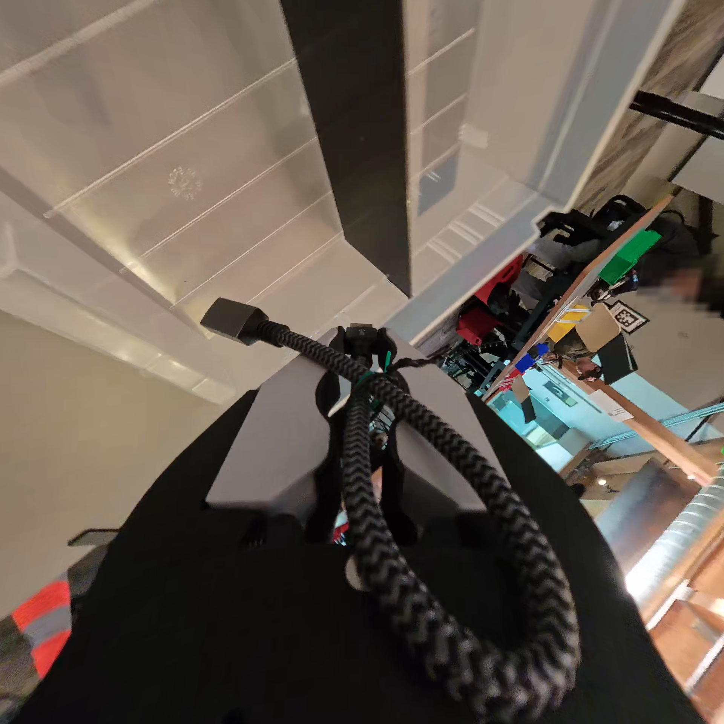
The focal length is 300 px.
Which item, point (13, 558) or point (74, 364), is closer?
point (74, 364)

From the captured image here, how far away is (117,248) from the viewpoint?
0.148 metres

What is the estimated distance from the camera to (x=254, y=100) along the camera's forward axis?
144 mm

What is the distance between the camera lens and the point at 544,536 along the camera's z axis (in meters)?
0.058

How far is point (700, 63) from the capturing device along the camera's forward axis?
2591 mm

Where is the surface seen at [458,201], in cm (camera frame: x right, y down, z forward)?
(7.7, -12.8, 24.2)

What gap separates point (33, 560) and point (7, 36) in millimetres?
372

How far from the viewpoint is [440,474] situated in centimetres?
7.0

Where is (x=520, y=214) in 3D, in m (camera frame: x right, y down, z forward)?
(0.122, -0.113, 0.233)

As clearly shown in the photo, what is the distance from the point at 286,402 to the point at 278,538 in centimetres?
4.0

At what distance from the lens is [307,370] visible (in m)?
0.103

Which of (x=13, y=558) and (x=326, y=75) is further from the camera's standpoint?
(x=13, y=558)

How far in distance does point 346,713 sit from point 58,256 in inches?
6.86

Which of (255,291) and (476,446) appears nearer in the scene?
(476,446)

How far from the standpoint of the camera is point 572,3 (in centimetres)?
15.9

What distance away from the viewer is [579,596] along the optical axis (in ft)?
0.163

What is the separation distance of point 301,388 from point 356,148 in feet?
0.415
